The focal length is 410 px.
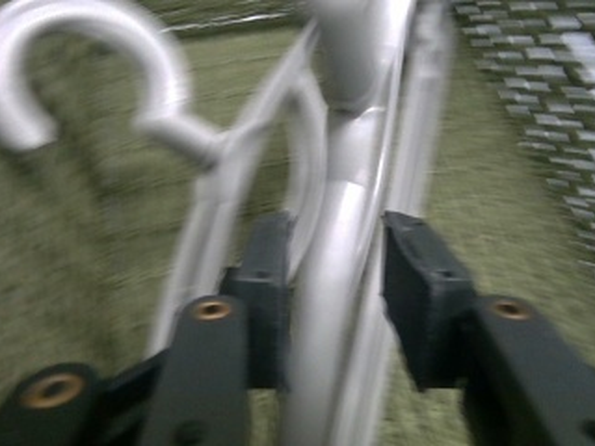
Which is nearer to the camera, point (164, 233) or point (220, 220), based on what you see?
point (220, 220)

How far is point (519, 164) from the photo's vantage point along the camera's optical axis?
0.240 metres

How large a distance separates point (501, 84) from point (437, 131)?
54 millimetres

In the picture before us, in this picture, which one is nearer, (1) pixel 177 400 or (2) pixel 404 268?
(1) pixel 177 400

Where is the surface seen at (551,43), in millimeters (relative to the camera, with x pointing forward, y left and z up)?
(213, -134, 95)

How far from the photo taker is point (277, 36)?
0.892 feet

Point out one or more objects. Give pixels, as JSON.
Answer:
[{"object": "plastic hanger", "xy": [324, 279]}]

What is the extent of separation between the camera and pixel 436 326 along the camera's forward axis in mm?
75

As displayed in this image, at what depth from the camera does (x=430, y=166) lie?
238 millimetres

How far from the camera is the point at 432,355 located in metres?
0.076

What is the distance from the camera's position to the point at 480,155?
0.242 m

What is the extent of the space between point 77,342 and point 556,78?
0.262 m

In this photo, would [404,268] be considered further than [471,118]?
No

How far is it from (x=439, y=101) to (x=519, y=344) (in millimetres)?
226

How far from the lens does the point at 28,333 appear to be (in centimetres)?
12.4

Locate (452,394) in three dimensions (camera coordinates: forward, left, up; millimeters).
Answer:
(187, -72, -80)

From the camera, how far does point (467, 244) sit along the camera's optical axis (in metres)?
0.219

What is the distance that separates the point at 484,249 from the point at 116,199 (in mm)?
201
